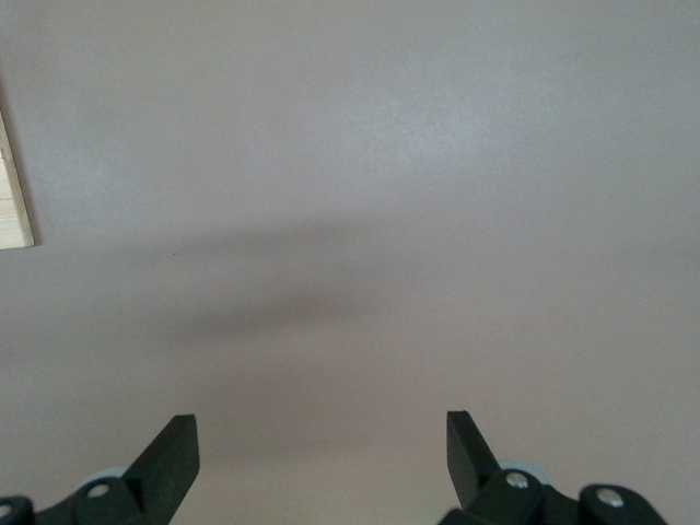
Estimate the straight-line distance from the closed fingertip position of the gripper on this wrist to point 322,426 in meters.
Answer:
0.473

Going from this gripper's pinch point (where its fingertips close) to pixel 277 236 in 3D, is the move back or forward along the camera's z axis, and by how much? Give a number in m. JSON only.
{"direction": "forward", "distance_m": 0.382}

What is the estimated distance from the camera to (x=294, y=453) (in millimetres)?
614

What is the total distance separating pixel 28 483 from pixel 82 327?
278 millimetres

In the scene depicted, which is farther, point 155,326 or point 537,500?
point 155,326

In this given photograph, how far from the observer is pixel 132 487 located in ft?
0.368

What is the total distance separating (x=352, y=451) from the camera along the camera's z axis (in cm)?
61.1

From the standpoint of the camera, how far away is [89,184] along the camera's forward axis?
0.537m

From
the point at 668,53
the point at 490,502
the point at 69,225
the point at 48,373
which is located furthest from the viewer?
the point at 48,373

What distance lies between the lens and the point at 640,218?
0.527m

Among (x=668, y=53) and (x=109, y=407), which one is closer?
(x=668, y=53)

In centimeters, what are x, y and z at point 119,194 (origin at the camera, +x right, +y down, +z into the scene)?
(-29.9, -9.0, 53.9)

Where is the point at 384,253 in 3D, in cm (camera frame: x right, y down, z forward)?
(4.1, -1.4, 54.7)

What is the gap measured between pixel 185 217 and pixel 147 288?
0.372ft

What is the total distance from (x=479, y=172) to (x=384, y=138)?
12.4cm

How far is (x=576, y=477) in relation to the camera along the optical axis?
2.001 ft

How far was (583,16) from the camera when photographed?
0.479 m

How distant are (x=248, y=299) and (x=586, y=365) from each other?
46.7cm

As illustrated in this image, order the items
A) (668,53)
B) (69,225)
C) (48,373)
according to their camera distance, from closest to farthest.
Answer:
(668,53), (69,225), (48,373)

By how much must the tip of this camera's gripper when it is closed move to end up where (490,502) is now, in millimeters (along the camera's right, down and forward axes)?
(43, -4, -66)

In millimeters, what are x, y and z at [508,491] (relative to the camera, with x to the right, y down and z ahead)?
(37, 54, 100)

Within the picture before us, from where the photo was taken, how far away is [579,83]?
0.495 meters

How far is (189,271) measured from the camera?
0.559m

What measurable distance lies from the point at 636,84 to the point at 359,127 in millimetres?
329

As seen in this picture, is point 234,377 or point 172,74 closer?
point 172,74

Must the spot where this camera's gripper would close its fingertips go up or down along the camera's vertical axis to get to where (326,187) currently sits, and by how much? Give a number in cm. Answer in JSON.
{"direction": "up", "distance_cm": 15.6}

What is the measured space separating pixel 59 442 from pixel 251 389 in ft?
1.001
